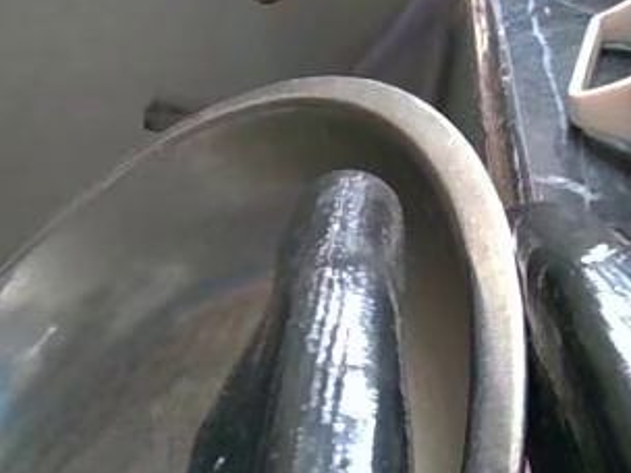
**Question:** In terms of distance to the camera, which is greater: the surface at column 600, row 7 or the surface at column 345, row 270?
**Answer:** the surface at column 600, row 7

**Question:** How far from the surface at column 96, row 264 is the surface at column 77, row 40? Answer in millimetres.
**Answer:** 214 millimetres

**Question:** Identify whichever of the surface at column 515, row 7 and the surface at column 77, row 40 lies farther from the camera.
**Answer:** the surface at column 77, row 40

